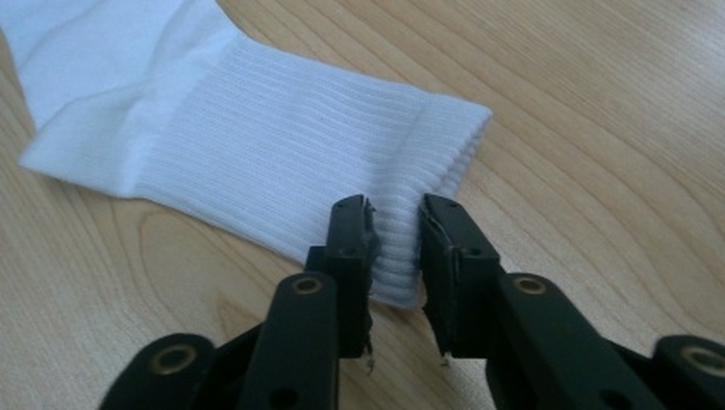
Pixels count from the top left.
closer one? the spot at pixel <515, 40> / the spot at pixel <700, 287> spot at pixel <700, 287>
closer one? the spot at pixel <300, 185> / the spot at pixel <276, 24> spot at pixel <300, 185>
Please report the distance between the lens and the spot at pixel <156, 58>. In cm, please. 14.4
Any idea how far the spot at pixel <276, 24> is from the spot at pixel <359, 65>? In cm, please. 4.2
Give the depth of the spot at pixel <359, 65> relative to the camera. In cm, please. 14.5
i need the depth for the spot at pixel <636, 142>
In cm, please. 12.9
